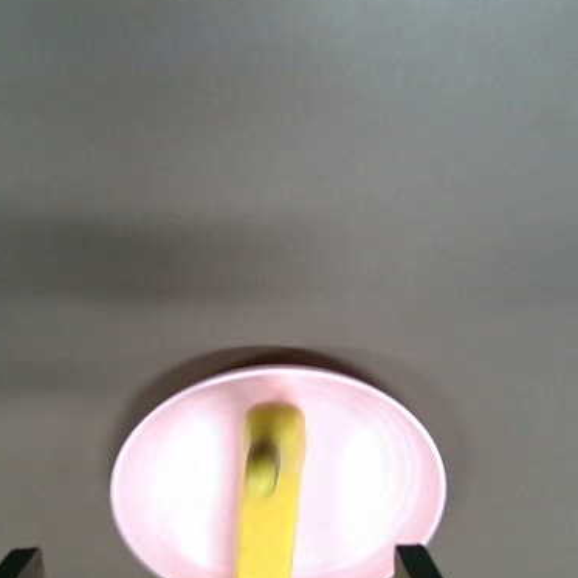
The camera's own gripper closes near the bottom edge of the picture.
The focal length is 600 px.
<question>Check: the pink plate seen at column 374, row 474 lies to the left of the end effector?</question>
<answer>Nope</answer>
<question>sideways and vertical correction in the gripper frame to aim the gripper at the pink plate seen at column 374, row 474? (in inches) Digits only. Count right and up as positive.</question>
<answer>(3.2, -1.8)</answer>
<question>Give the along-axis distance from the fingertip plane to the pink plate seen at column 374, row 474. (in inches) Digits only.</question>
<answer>7.6</answer>
